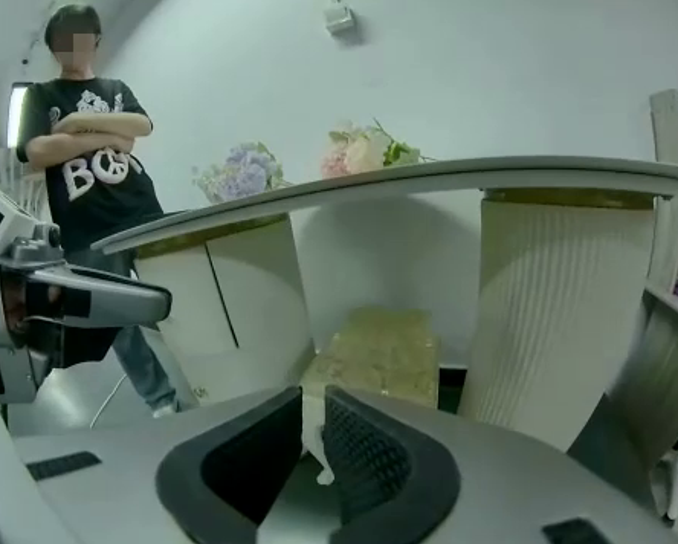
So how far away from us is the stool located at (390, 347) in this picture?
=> About 50 cm.
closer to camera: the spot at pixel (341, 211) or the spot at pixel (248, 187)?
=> The spot at pixel (248, 187).
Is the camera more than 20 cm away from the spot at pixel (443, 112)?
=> Yes.
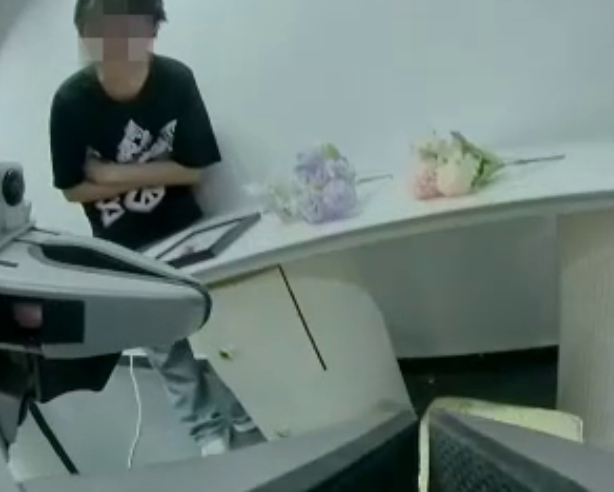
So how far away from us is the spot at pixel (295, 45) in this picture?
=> About 85 cm.
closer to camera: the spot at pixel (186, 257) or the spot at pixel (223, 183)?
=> The spot at pixel (186, 257).
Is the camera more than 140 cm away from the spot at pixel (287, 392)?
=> No.
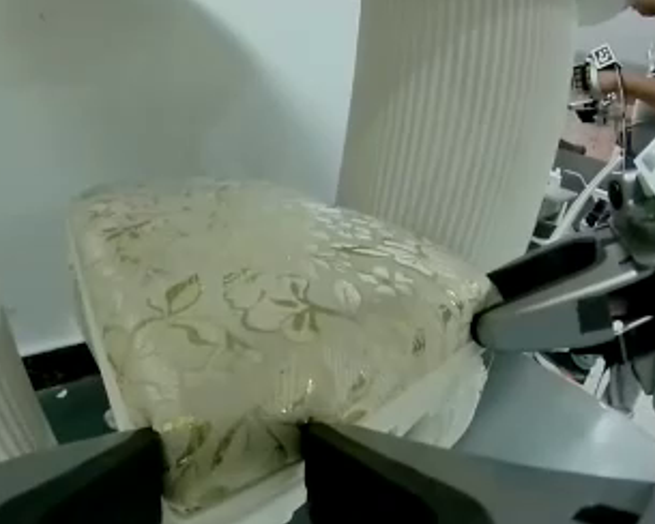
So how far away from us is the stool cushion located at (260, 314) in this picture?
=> About 12 cm.
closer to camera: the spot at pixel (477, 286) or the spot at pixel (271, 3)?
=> The spot at pixel (477, 286).
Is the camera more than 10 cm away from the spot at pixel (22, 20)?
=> Yes.
